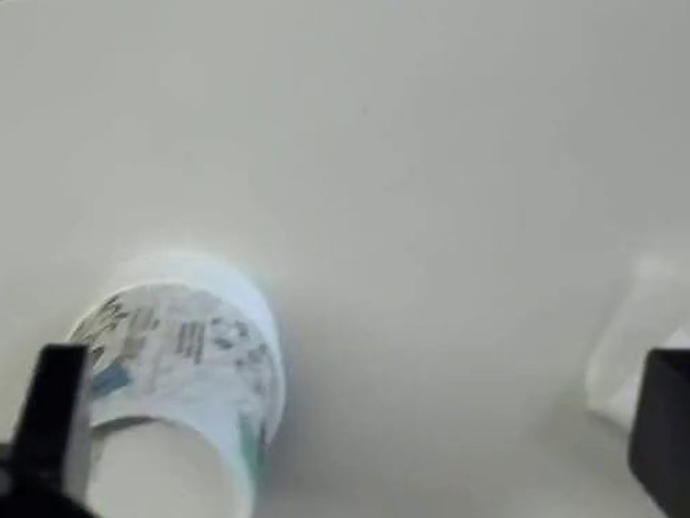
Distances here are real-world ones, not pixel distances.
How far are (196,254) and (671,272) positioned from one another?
200mm

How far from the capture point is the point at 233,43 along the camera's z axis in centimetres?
42.1

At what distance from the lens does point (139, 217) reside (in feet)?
1.41

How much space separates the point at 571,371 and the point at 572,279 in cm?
4.1

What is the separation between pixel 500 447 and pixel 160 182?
0.623 ft

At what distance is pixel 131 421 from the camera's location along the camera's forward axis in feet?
0.90

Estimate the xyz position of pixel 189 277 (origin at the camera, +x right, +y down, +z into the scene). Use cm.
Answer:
(-6.2, 0.7, 40.4)

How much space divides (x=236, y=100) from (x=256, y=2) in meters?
0.04

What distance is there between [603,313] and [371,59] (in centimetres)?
14.7

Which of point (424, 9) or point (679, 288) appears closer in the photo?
point (424, 9)

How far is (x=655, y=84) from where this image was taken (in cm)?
44.3

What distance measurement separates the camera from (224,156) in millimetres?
429

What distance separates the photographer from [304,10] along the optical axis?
1.384 ft

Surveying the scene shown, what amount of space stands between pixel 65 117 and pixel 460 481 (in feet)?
0.77

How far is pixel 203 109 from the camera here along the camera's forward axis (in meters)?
0.42

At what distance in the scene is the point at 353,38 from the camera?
426 mm

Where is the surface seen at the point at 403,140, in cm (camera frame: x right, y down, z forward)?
(2.3, -4.9, 43.6)

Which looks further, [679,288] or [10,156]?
[679,288]

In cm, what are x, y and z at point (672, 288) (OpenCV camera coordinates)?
(13.5, 1.2, 46.0)

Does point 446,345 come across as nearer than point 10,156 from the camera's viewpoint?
No

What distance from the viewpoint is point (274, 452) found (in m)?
0.46
